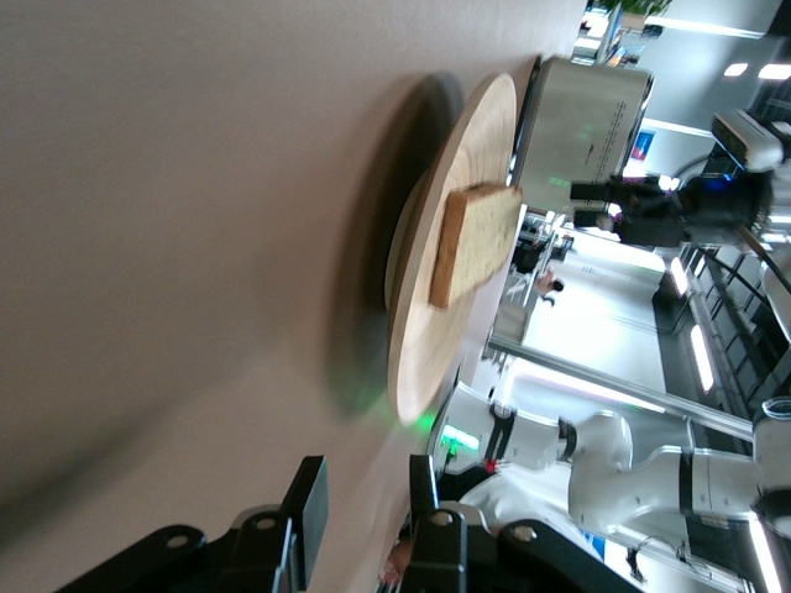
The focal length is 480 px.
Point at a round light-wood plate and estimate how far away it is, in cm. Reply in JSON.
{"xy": [427, 332], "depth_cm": 43.7}
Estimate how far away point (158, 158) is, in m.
0.140
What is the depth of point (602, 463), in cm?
92.4
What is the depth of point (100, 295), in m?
0.136
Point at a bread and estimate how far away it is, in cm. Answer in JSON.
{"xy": [482, 213], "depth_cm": 37.3}
